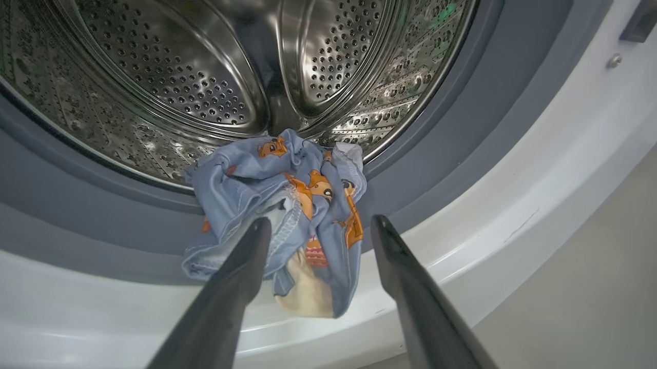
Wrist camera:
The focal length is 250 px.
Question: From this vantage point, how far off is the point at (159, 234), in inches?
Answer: 6.3 in

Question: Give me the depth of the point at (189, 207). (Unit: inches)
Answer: 7.7 in

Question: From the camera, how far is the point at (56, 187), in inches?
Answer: 5.2 in

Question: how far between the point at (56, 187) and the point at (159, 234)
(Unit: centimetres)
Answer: 5.9 cm

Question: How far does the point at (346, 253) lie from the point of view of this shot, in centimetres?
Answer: 15.4 cm

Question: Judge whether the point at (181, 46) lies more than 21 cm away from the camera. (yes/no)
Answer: yes

